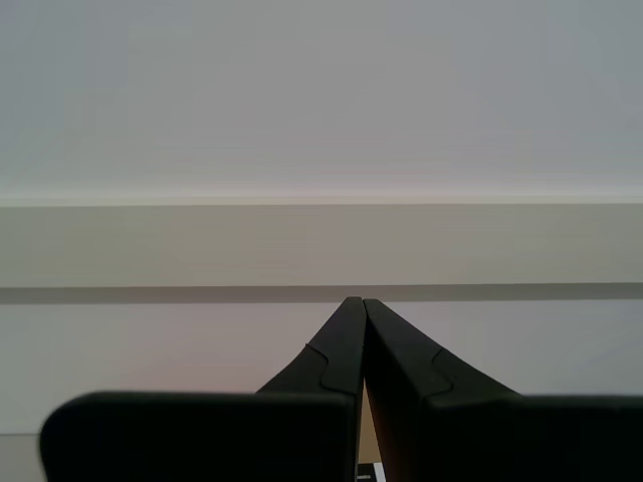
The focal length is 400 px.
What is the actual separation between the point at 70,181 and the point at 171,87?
11.0cm

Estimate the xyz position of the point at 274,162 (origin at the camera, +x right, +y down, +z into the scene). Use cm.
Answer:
(-4.0, -6.8, 34.0)

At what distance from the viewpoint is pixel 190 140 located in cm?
32.8

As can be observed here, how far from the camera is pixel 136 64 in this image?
0.311 meters

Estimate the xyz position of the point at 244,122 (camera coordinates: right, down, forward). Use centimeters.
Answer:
(-6.4, -10.0, 33.1)

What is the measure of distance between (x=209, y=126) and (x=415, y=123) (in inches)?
6.83

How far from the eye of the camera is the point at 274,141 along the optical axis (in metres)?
0.336

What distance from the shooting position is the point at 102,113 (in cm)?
31.3

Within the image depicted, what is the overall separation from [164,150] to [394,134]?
19.4 centimetres

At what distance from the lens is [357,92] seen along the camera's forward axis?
0.330 meters

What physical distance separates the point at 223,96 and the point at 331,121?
0.091m

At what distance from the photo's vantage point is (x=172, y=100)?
0.320m

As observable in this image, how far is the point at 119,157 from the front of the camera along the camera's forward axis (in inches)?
12.61

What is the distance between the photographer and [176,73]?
1.040ft

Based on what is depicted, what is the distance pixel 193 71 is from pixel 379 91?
0.152m

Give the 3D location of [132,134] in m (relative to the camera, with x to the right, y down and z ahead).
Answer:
(-0.153, -0.087, 0.319)

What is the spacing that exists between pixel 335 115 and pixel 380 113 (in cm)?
3.8

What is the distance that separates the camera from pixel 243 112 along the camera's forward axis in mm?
330
